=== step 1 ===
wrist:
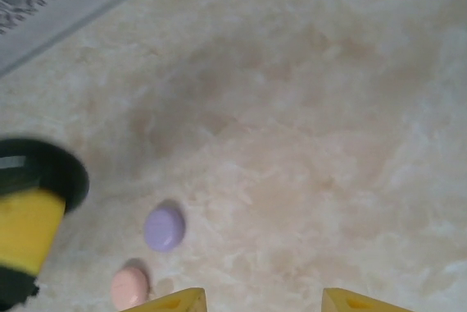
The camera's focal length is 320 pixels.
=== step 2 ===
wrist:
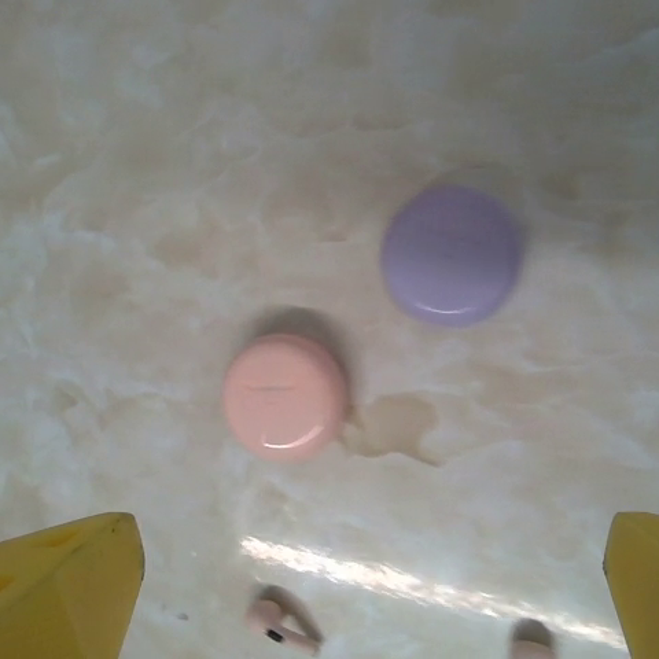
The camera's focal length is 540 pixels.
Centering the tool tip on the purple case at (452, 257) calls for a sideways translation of 2.7 centimeters right.
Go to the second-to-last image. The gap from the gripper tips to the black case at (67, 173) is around 11.6 centimeters.
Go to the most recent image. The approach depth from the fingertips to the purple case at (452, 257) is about 10.8 centimeters.
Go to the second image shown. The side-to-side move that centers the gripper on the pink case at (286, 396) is 3.1 centimeters left.
